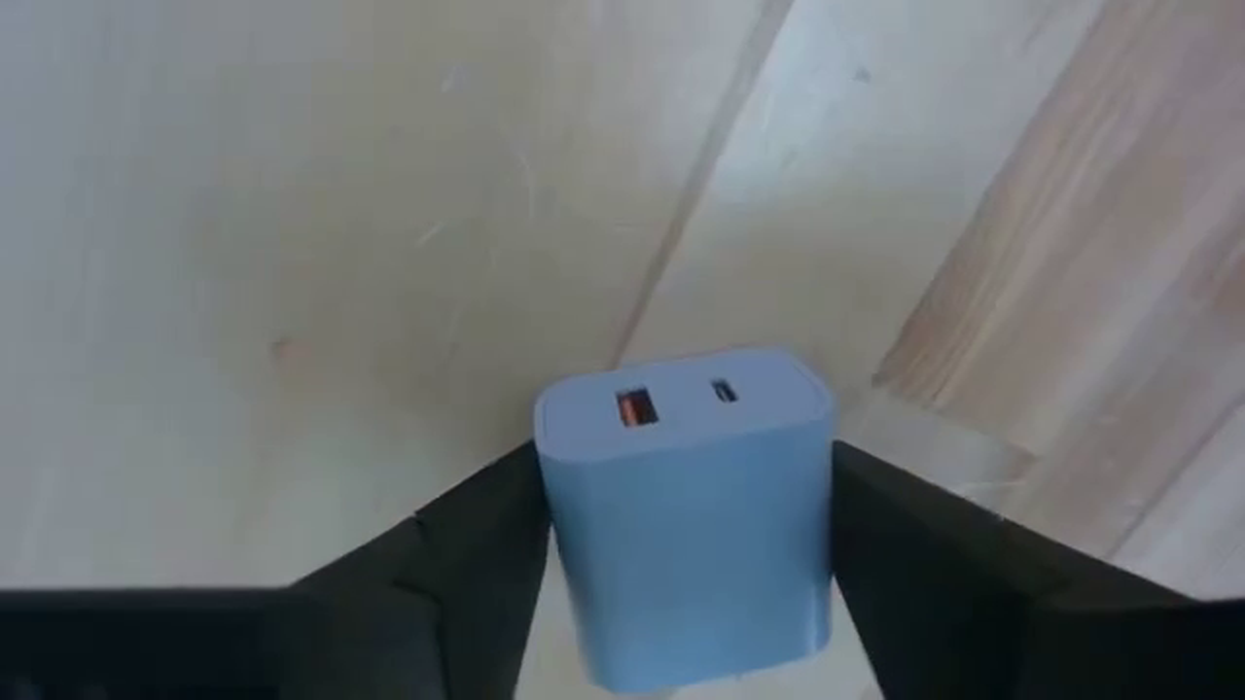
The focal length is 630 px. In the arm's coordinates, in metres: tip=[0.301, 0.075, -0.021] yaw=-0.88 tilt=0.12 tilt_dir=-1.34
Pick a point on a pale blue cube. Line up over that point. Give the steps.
Pale blue cube: pixel (685, 510)
Spot straight below the gripper: (684, 461)
Gap right in the image ≈ -0.006 m
Gap up in the image ≈ 0.011 m (measured in the arm's xy plane; from this camera angle, the point appears below the landing spot)
Image right, in the arm's axes = (cos(yaw), sin(yaw)) = (cos(-0.88), sin(-0.88)) = (0.637, -0.771)
Image up, in the arm's axes = (-sin(yaw), cos(yaw)) = (0.771, 0.637)
Move = gap right * image right + gap up * image up = -0.006 * (0.637, -0.771) + 0.011 * (0.771, 0.637) = (0.005, 0.012) m
New position = tip + move = (0.301, 0.075) + (0.005, 0.012) = (0.306, 0.087) m
Distance to move = sqrt(0.005^2 + 0.012^2) = 0.013 m
Lined up before the move (within 0.02 m)? 0.013 < 0.02, so yes
